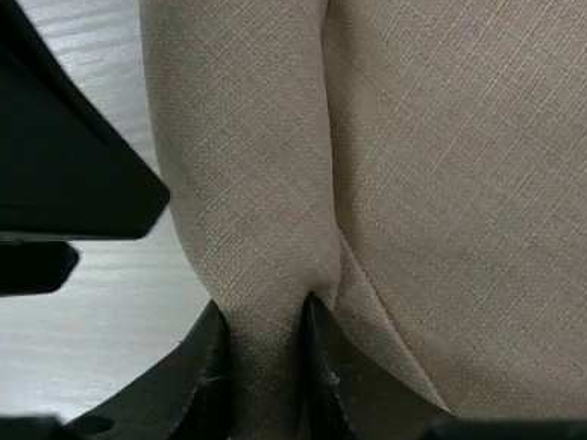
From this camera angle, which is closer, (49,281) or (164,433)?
(164,433)

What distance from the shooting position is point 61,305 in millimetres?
196

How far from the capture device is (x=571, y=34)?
0.12m

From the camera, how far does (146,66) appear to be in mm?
138

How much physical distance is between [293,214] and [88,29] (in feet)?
0.31

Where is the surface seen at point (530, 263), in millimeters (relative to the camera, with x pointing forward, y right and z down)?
(129, 51, 9)

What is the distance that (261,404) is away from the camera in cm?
13.7

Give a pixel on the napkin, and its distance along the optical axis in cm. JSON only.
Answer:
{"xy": [507, 99], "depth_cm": 12.7}

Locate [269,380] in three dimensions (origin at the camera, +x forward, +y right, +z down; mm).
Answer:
(136, -6, 37)

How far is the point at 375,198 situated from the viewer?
0.14m

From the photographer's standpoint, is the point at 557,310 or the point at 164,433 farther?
the point at 557,310

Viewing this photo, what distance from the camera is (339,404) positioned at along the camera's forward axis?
0.09 meters

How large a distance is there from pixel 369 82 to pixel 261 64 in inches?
1.04

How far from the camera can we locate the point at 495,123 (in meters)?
0.13

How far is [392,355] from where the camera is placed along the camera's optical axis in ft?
0.47

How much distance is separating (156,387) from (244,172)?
0.05m

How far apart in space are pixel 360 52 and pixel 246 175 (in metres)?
0.04

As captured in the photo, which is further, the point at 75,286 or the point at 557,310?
the point at 75,286
